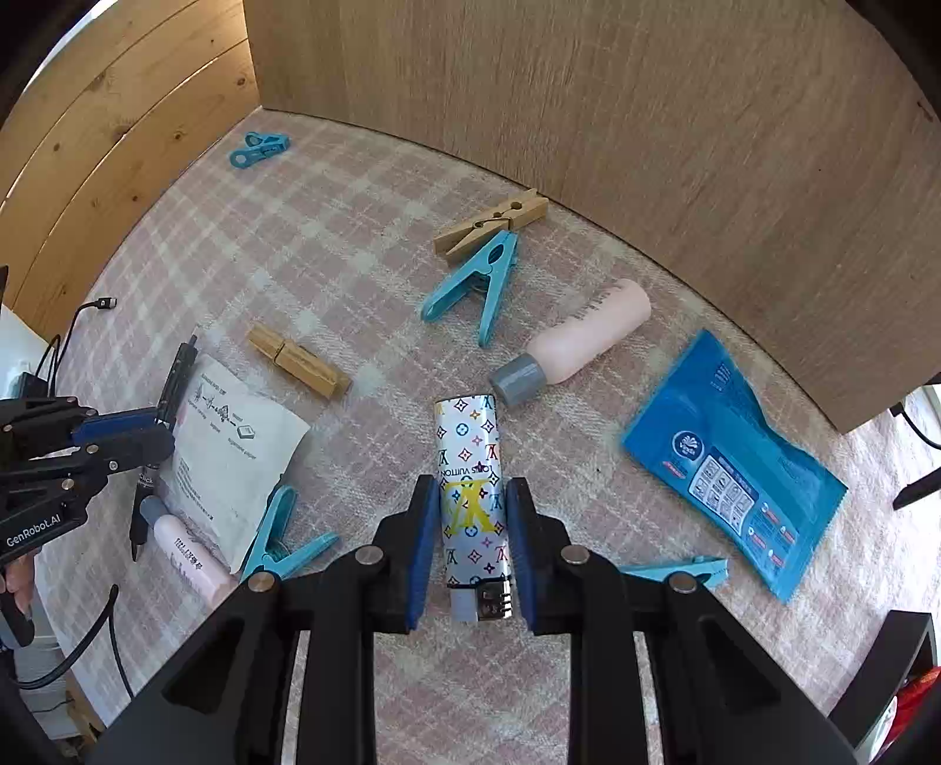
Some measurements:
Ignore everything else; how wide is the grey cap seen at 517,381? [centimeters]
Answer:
1.8 centimeters
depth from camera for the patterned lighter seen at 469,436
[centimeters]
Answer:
12.3 centimeters
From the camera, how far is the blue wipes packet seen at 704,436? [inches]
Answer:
4.9 inches
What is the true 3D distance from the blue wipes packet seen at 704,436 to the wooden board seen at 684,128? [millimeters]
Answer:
123 millimeters
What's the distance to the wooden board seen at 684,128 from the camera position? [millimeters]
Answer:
92 millimeters
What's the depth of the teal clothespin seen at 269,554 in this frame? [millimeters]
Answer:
118 millimeters
